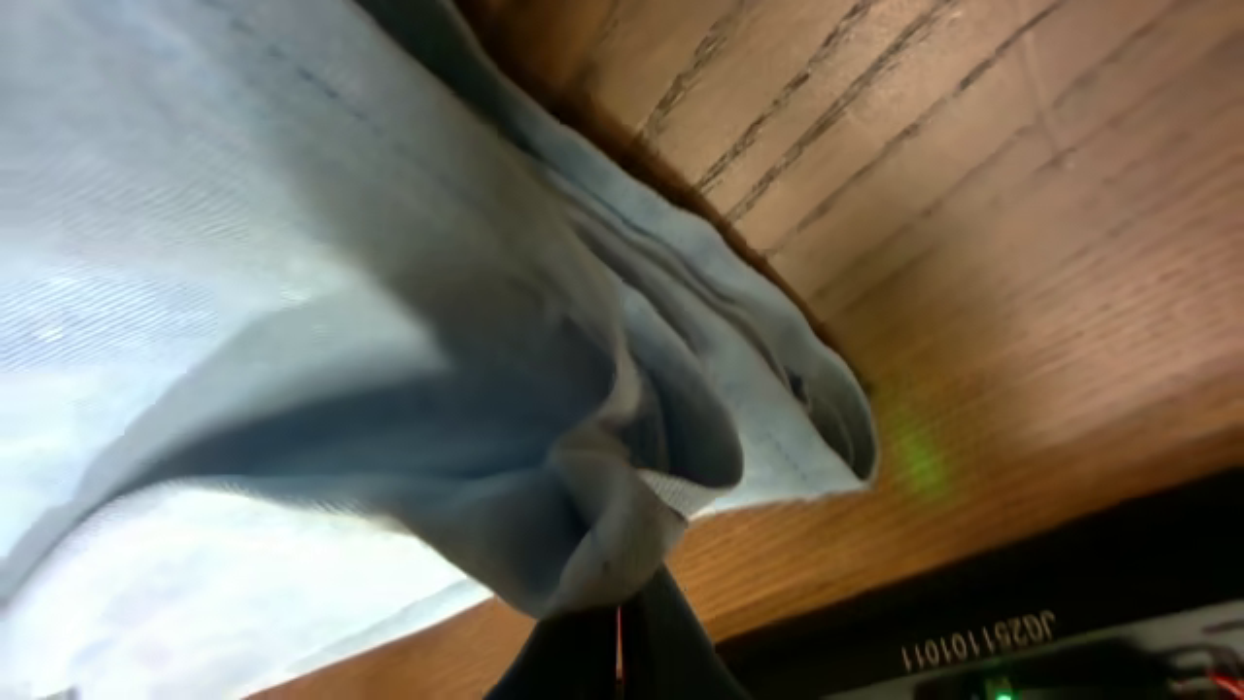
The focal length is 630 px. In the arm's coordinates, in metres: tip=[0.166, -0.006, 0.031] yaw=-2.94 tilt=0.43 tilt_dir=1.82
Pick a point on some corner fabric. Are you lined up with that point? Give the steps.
Corner fabric: pixel (399, 368)
Spot straight below the gripper: (613, 453)
Gap right in the picture ≈ -0.037 m
Gap up in the picture ≈ 0.010 m
Picture right, in the arm's axes = (cos(yaw), sin(yaw)) = (cos(-2.94), sin(-2.94)) = (-0.980, -0.200)
Picture up, in the arm's axes = (-sin(yaw), cos(yaw)) = (0.200, -0.980)
Move = gap right × picture right + gap up × picture up = -0.037 × (-0.980, -0.200) + 0.010 × (0.200, -0.980) = (0.038, -0.002) m
Goal = tip + move = (0.166, -0.006) + (0.038, -0.002) = (0.204, -0.008) m
Length of the move = √(0.038² + (-0.002)²) = 0.038 m
Lined up (within 0.02 m)? 0.038 ≥ 0.02, so no
